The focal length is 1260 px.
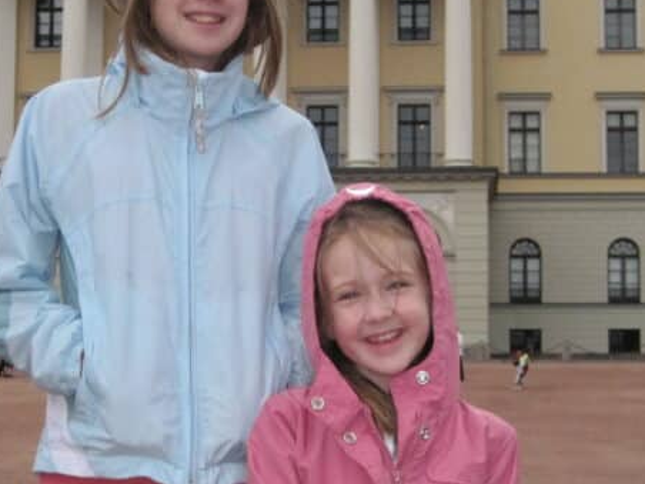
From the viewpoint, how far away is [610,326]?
45.2m

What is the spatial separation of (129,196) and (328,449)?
2.51 ft

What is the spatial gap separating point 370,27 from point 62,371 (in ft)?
135

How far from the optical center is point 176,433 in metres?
2.86

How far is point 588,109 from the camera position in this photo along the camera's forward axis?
46.6m

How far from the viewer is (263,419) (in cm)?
288

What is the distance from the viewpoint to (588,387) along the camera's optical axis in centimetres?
2938

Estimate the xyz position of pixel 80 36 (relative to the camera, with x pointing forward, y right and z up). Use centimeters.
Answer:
(4375, -842, 715)

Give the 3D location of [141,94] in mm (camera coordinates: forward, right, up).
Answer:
(3126, -449, 365)

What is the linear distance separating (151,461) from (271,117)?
3.10 feet

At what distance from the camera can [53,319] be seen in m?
2.90

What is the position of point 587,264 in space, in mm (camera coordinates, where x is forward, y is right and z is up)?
(45614, 9512, -824)

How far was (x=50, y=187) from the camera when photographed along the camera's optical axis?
3065mm

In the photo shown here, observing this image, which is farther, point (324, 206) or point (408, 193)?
point (408, 193)

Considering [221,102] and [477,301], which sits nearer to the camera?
[221,102]

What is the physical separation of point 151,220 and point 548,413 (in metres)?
19.7

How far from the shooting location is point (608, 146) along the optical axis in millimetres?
46441

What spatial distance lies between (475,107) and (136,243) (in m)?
44.1

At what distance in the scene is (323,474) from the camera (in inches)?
115

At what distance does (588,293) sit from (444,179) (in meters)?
7.25

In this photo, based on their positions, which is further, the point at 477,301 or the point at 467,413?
the point at 477,301
